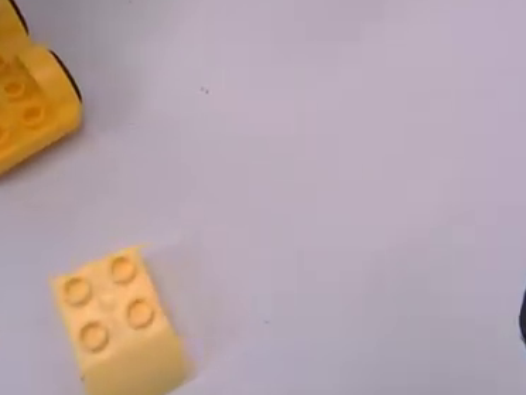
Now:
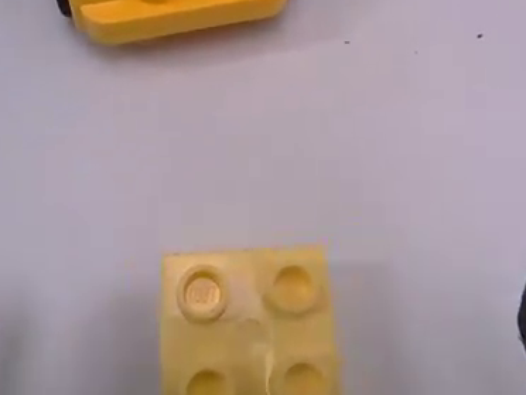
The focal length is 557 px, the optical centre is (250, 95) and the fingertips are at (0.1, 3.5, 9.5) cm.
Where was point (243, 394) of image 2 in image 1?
[110, 327]
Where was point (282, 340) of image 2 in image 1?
[123, 294]
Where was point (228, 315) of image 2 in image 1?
[92, 294]
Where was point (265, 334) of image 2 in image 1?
[114, 295]
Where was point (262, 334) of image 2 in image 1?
[112, 296]
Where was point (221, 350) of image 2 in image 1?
[93, 312]
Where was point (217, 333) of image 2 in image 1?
[88, 305]
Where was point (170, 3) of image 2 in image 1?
[11, 146]
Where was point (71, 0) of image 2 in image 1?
out of view
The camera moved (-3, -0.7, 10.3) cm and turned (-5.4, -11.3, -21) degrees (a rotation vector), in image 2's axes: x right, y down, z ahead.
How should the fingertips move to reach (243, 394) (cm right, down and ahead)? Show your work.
In image 1: (110, 327)
Lens distortion: small
Without the rotation = (110, 327) rotated by (5.4, 11.3, 21) degrees = (164, 219)
Shift in y = 219 - 394 = -175 px
Pixels from centre = 219 - 95 = 124 px
Depth = (focal length * move down - pixels from centre * move ahead) / shift = (557 * (-0.7) - 124 * 10.3) / (-175) = (-389.9 - 1277.2) / (-175) = -1667.1 / (-175) = 9.5 cm
Right of the camera = (x - centre x) * depth / focal length = (243 - 250) * 9.5 / 557 = -0.1 cm
Down from the camera = (y - centre y) * depth / focal length = (394 - 95) * 9.5 / 557 = 5.1 cm
From the fingertips = (right, down, depth) - fingertips = (-0.1, 5.1, 9.5) - (0.1, 3.5, 9.5) = (-0.2, 1.6, 0.0) cm
Between the fingers? maybe
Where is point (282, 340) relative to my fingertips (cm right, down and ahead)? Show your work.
In image 1: (123, 294)
Lens distortion: small
Without the rotation = (123, 294) rotated by (5.4, 11.3, 21) degrees = (185, 196)
Shift in y = 196 - 340 = -144 px
Pixels from centre = 196 - 95 = 101 px
Depth = (focal length * move down - pixels from centre * move ahead) / shift = (557 * (-0.7) - 101 * 10.3) / (-144) = (-389.9 - 1040.3) / (-144) = -1430.2 / (-144) = 9.9 cm
Right of the camera = (x - centre x) * depth / focal length = (282 - 250) * 9.9 / 557 = 0.6 cm
Down from the camera = (y - centre y) * depth / focal length = (340 - 95) * 9.9 / 557 = 4.4 cm
From the fingertips = (right, down, depth) - fingertips = (0.6, 4.4, 9.9) - (0.1, 3.5, 9.5) = (0.5, 0.9, 0.4) cm
Between the fingers? maybe
